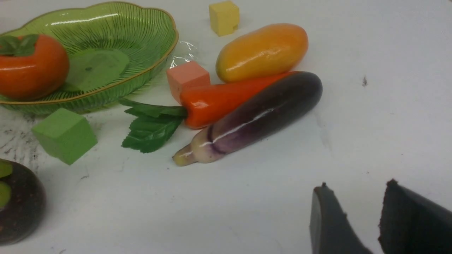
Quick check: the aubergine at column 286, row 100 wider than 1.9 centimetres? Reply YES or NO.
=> YES
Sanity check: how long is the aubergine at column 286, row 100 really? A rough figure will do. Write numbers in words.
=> Sixteen centimetres
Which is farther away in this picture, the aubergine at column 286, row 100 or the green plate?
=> The green plate
